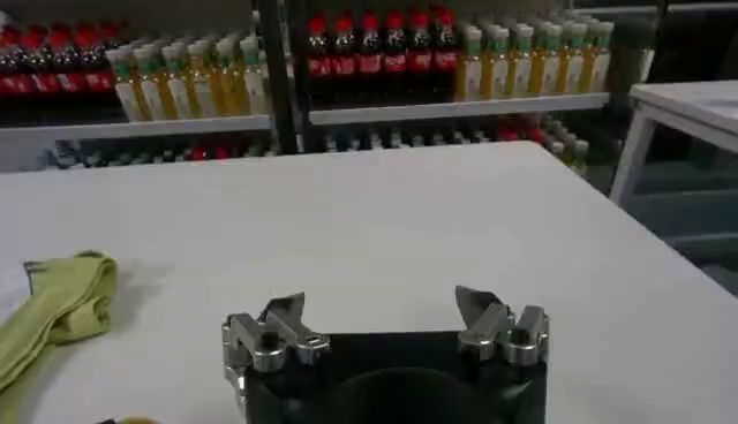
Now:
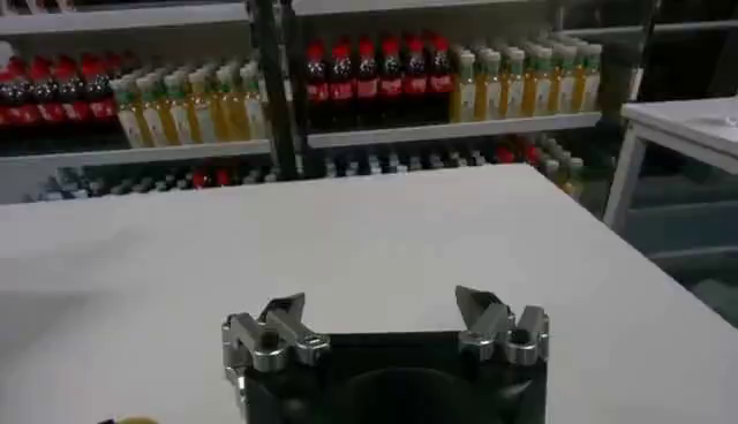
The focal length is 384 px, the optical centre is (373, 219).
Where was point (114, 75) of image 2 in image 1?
[110, 45]
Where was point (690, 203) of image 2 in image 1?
[694, 190]
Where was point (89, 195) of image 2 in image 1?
[86, 167]
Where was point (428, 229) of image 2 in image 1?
[430, 206]
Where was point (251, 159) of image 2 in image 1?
[251, 135]
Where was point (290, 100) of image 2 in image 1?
[291, 76]
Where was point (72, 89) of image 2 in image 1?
[66, 59]
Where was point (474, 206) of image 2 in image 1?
[477, 184]
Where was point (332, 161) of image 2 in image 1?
[333, 140]
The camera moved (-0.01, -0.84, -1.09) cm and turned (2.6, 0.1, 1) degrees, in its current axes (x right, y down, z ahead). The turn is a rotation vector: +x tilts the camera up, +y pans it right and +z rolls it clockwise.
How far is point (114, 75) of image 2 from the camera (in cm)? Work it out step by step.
Same point in image 1: (110, 45)
Lens distortion: small
Corrected for the turn = (110, 45) rotated by (-2.6, -0.1, -1) degrees = (111, 70)
Shift in y = 70 - 75 = -5 px, too small to triangulate
Depth ≈ 111.0 cm
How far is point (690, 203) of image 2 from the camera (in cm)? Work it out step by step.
Same point in image 1: (694, 190)
Lens distortion: small
Corrected for the turn = (694, 190) rotated by (-2.6, -0.1, -1) degrees = (692, 202)
Shift in x = 692 - 690 = 2 px, too small to triangulate
Depth ≈ 204.4 cm
